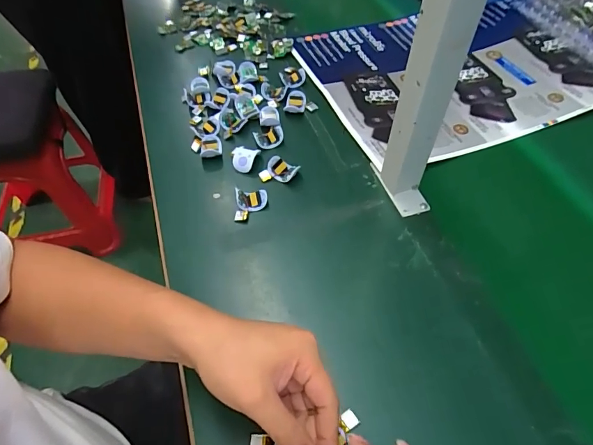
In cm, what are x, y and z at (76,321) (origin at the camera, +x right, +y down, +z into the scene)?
(-19.0, 8.5, 34.3)

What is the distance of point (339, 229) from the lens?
0.506 meters

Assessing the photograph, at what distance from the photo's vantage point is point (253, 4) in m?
0.833

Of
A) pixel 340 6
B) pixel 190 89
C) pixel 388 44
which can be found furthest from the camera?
pixel 340 6

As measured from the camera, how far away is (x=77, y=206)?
1.160 m

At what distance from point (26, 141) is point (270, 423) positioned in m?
1.111

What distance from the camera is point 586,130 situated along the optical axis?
61.0 cm

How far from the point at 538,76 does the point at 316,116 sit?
389mm

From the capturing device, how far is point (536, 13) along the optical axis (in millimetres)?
772

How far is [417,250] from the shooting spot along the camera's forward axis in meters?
0.487

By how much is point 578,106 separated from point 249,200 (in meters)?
0.533

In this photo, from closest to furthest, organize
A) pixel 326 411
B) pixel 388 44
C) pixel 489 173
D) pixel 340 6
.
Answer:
1. pixel 326 411
2. pixel 489 173
3. pixel 388 44
4. pixel 340 6

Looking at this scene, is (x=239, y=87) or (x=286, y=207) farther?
(x=239, y=87)

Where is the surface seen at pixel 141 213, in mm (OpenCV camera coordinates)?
(-560, -33, 1432)

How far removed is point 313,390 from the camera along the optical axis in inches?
11.84

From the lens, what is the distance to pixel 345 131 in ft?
2.003

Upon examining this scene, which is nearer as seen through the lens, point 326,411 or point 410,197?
point 326,411

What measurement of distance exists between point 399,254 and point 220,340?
0.260 m

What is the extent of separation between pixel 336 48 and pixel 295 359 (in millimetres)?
619

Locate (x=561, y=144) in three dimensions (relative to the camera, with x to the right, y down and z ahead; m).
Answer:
(0.384, -0.114, 0.598)

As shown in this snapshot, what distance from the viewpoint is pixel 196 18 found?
0.815 metres

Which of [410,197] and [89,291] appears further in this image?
[410,197]

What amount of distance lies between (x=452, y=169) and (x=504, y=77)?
9.34 inches
